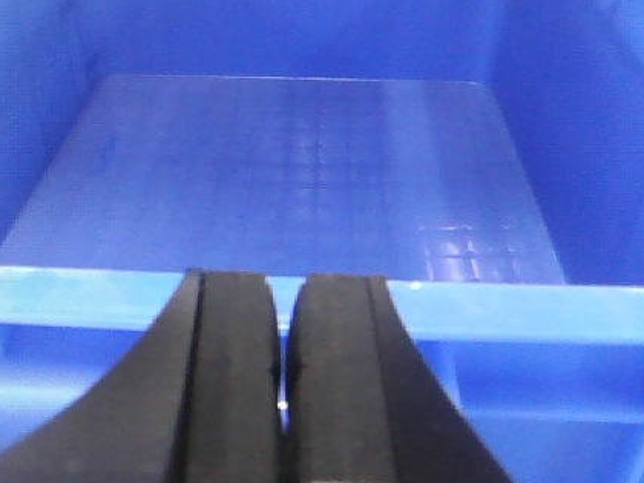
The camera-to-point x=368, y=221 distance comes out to 42.0 cm.
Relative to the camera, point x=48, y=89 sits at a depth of 42.9 cm.
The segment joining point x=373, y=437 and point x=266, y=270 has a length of 30.3 cm.
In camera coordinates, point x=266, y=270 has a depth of 38.4 cm.
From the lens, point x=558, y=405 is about 16.7 cm away.
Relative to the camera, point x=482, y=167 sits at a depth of 46.1 cm.
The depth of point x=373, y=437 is 8.3 cm.
